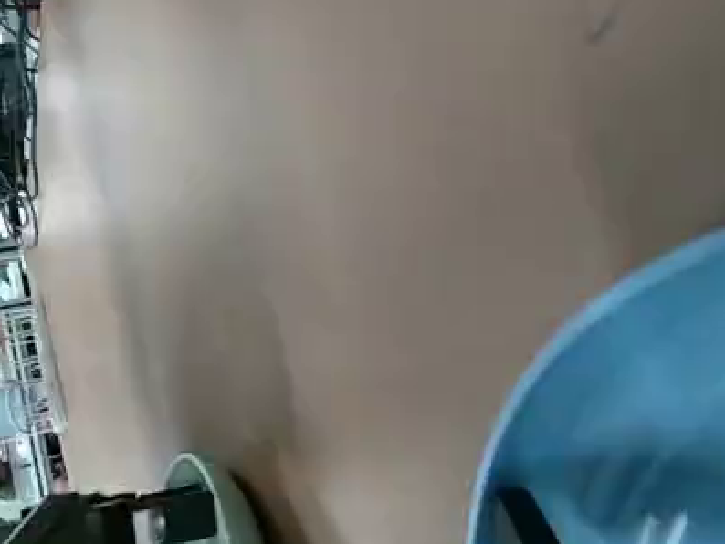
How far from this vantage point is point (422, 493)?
0.21 metres

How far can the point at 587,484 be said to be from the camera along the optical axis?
5.50 inches

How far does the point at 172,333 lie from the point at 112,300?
20.8cm

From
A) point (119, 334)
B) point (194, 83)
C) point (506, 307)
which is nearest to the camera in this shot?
point (506, 307)

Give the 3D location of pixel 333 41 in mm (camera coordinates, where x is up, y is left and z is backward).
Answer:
(71, 9, -214)

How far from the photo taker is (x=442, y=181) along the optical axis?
17.9 centimetres

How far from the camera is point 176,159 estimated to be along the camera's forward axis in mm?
385

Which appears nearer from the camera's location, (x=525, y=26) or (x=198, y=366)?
(x=525, y=26)

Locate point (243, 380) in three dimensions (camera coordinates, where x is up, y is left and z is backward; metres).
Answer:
(-0.052, 0.058, -0.342)

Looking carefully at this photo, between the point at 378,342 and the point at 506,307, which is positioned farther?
the point at 378,342

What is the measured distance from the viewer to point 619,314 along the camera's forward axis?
12.3 centimetres

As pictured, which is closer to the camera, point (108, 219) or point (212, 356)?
point (212, 356)

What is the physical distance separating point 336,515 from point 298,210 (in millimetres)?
117

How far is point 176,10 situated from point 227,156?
9.0 cm

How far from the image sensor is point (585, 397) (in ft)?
0.44

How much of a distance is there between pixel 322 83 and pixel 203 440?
27.2 centimetres

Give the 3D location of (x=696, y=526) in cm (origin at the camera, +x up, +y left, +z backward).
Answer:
(-4.5, -6.0, -12.9)

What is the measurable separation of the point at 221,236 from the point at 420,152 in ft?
0.57

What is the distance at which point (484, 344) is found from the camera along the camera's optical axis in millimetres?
176

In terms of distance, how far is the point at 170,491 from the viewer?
0.36 m

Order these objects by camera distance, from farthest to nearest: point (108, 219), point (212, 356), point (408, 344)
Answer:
point (108, 219) > point (212, 356) > point (408, 344)

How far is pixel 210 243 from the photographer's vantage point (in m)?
0.35

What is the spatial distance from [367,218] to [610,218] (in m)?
0.09
